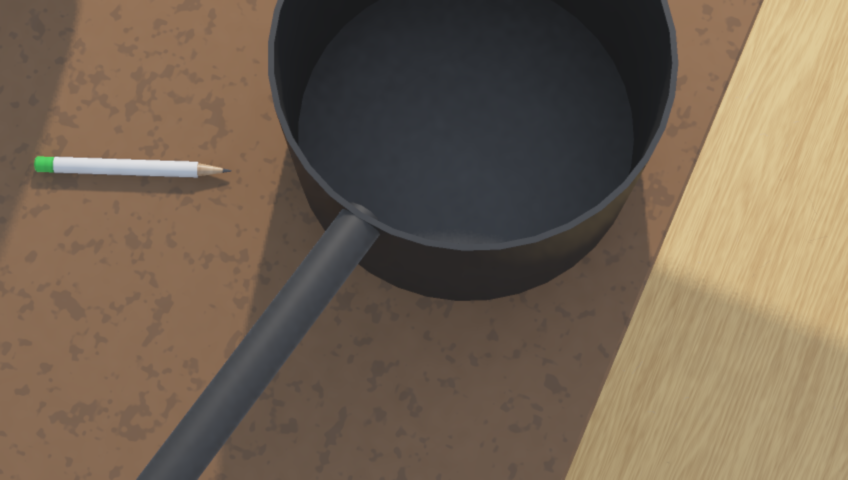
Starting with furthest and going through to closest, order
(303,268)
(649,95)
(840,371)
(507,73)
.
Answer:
(840,371), (507,73), (649,95), (303,268)

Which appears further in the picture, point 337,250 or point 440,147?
point 440,147

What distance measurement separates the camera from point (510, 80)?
82.3 centimetres

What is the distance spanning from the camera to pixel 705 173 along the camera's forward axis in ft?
5.213

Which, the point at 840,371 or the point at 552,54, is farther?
the point at 840,371

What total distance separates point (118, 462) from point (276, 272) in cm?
13.1

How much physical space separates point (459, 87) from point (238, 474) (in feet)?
0.810

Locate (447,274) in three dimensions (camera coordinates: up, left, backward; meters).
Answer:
(-0.017, -0.012, -0.734)

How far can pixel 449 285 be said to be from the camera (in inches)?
29.83

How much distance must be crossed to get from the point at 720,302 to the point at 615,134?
0.774 metres

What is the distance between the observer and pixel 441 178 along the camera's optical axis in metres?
0.807

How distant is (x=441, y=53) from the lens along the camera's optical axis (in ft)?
2.716

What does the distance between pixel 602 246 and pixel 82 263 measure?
0.286 metres

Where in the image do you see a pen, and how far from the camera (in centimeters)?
(124, 167), 80.4 centimeters

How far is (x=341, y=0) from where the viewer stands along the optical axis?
80.3 cm

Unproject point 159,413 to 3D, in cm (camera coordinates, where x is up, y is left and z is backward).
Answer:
(-9.2, 14.1, -77.5)

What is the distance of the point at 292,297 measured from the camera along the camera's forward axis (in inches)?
26.19

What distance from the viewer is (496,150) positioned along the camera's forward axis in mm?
812
